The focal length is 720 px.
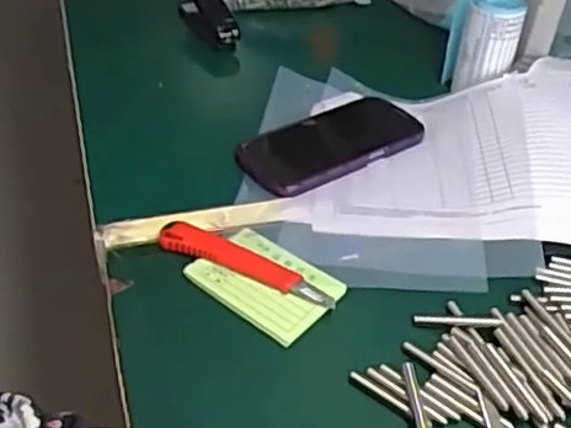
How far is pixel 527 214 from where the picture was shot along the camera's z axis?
0.558 m

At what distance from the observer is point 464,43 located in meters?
0.702

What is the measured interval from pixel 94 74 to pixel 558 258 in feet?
2.556

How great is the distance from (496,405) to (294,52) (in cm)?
56.5

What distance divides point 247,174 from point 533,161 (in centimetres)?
24.3

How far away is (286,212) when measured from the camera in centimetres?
58.2

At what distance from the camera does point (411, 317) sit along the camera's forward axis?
50.2cm

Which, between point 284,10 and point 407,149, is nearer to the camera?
point 407,149

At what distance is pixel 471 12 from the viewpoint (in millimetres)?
688

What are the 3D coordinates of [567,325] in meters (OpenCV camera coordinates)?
(0.197, 0.078, 0.496)

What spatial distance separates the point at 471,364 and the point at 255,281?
160 mm

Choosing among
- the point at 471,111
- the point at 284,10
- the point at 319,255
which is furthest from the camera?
the point at 284,10

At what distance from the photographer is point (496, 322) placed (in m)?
0.487

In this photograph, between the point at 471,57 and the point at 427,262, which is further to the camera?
the point at 471,57

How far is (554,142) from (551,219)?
0.097m

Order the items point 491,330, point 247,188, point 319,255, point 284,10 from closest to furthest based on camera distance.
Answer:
point 491,330, point 319,255, point 247,188, point 284,10

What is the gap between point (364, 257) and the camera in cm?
53.9

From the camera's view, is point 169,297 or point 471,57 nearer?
point 169,297

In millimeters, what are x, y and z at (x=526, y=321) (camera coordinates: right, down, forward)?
(167, 75, 495)

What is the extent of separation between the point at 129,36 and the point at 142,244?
21.36 inches

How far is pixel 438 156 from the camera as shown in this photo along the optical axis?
0.644 meters

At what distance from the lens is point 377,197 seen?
0.599 metres

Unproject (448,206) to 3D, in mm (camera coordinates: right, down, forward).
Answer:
(132, -6, 581)
